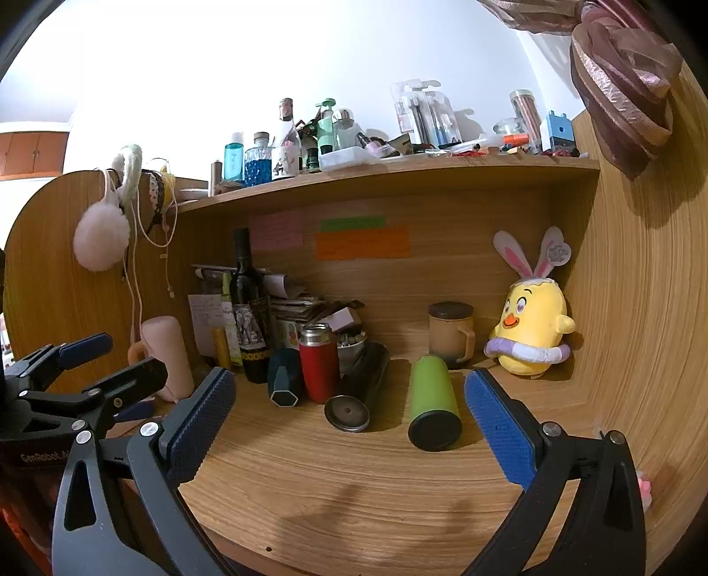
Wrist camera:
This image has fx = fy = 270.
What's the length of the vector from the black flask at (361, 394) to point (290, 317)? Use a full sentence.
=> The segment joining the black flask at (361, 394) and point (290, 317) has a length of 9.6 inches.
Estimate the true distance between point (242, 211) and the red flask at (319, 363). Use a full sentence.
=> The Euclidean distance from point (242, 211) to the red flask at (319, 363) measures 14.9 inches.
Which one is farther, camera-wise: point (290, 317) or the desk at (354, 496)? Use a full sentence.
=> Between point (290, 317) and the desk at (354, 496), the greater distance from the camera belongs to point (290, 317).
Estimate depth: the green cup at (431, 403). Use a full sentence.
=> The camera is separated from the green cup at (431, 403) by 11.7 inches.
Based on this photo, what's the distance between the green cup at (431, 403) and the desk at (354, 496)? Use a full sentence.
=> The desk at (354, 496) lies at a distance from the green cup at (431, 403) of about 5.5 inches.
Camera-to-point (333, 185) range? Tell me briefly.
=> Point (333, 185) sits 15.6 inches from the camera.
